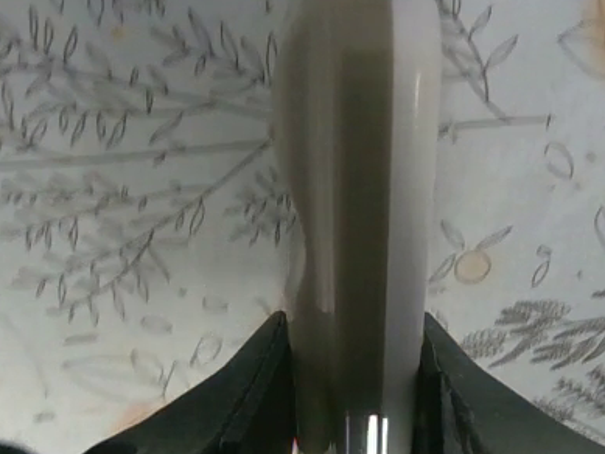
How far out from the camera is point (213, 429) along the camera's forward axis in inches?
3.30

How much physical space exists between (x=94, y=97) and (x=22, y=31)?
1.7 cm

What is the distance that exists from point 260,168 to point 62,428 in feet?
0.303

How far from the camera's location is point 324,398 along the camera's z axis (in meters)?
0.111

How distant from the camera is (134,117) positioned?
143mm

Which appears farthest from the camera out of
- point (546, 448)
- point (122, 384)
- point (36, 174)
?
point (122, 384)

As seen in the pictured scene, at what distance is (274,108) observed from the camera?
0.471 ft

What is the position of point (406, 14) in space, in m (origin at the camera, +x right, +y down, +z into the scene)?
(0.013, -0.026, 0.082)

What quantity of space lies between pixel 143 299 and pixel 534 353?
10.6 centimetres

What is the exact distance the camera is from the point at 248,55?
13.8cm

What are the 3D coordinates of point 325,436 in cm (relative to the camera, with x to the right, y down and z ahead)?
(0.4, 3.6, 11.5)

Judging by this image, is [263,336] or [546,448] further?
[263,336]

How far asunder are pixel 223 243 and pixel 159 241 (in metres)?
0.014

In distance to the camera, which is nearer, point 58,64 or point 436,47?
point 436,47

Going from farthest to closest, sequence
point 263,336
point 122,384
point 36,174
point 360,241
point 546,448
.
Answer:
1. point 122,384
2. point 36,174
3. point 263,336
4. point 360,241
5. point 546,448

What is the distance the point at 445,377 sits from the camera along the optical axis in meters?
0.100

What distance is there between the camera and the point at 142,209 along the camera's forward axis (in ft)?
0.503

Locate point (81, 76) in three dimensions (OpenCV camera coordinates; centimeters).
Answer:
(-4.4, -3.0, 13.9)

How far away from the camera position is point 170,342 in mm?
172

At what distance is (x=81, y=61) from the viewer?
0.450 feet

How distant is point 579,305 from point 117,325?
0.120 m

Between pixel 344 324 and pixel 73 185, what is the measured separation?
3.07 inches

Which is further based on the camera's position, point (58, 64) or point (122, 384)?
point (122, 384)
